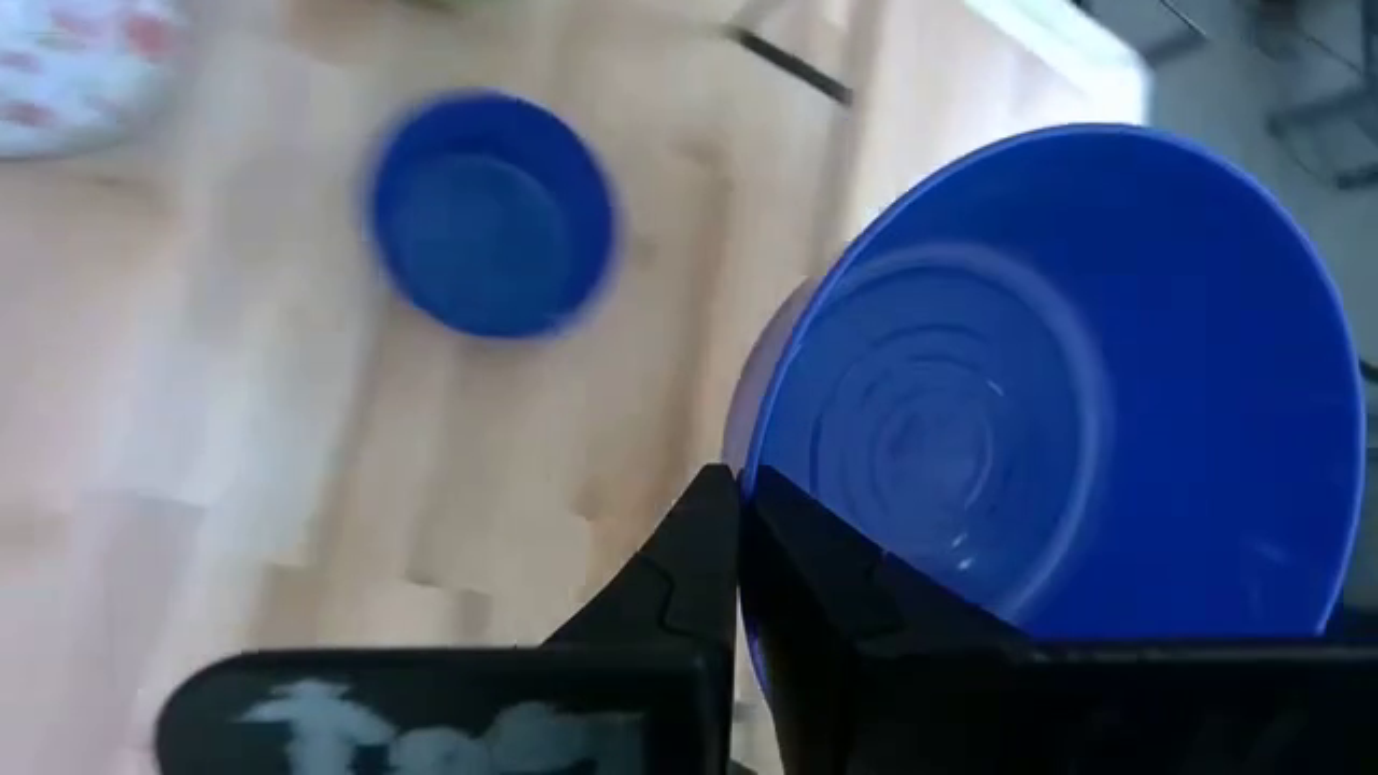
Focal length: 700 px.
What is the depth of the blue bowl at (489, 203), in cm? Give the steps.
Physical size ≈ 11.8 cm
Opposite edges: (369, 214), (612, 214)
Apparent size = 612 - 369 = 243 px
Depth = focal length * physical size / apparent size = 700 * 11.8 / 243 = 34.0 cm
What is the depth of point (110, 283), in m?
0.290
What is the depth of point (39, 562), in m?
0.277
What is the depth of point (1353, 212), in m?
2.159
